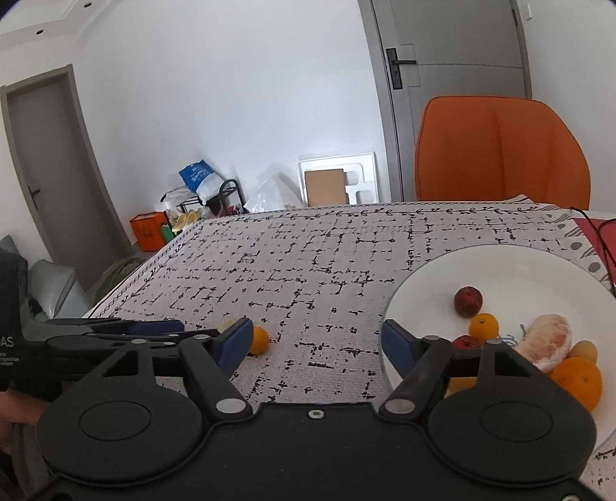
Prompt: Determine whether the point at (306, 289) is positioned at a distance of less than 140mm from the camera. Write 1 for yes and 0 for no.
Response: 0

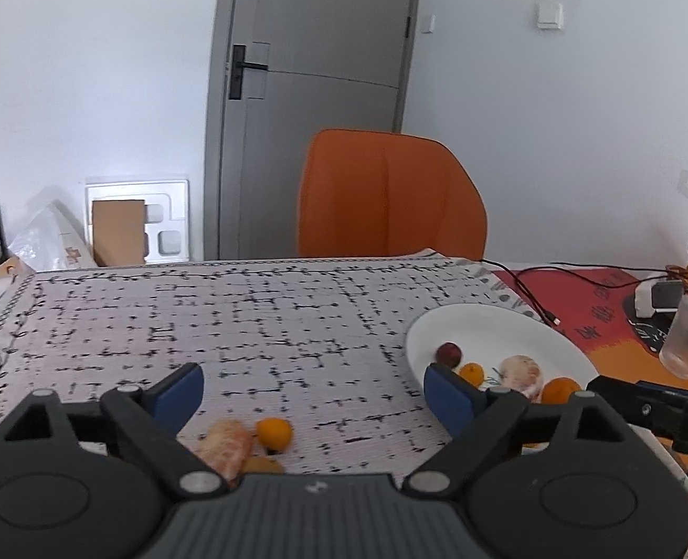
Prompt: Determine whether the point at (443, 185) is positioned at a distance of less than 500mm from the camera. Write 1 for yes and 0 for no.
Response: 0

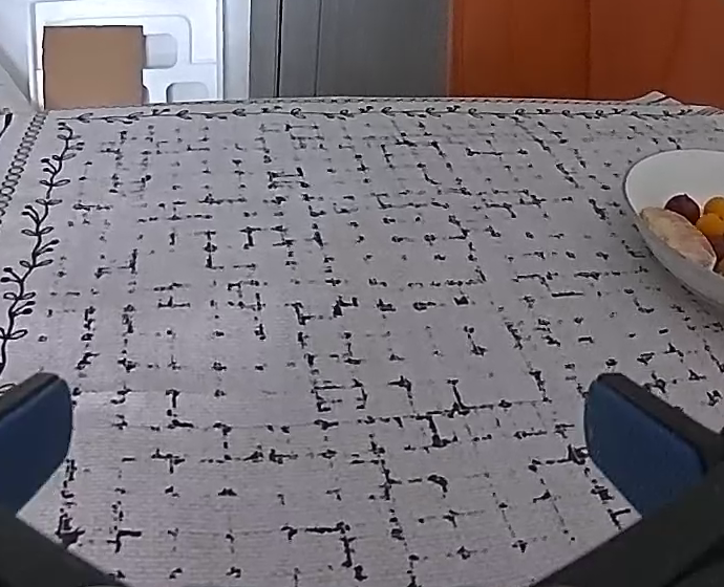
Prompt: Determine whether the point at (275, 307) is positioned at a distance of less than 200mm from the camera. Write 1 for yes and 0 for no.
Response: 0

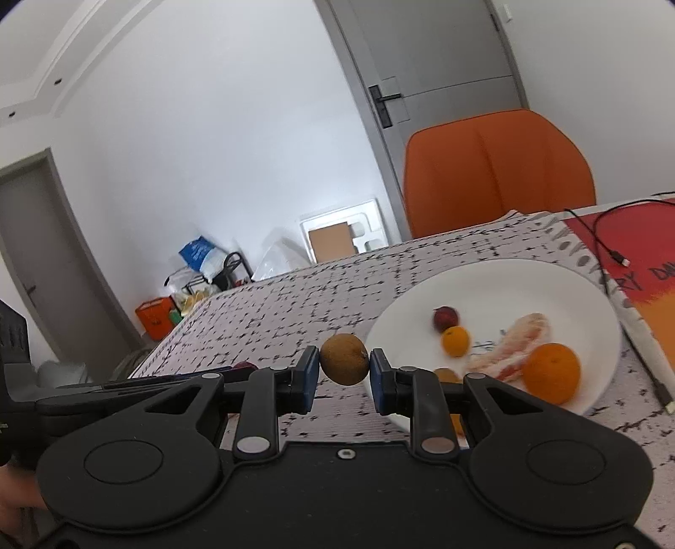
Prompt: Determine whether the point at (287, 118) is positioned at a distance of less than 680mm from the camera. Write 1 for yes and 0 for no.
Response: 0

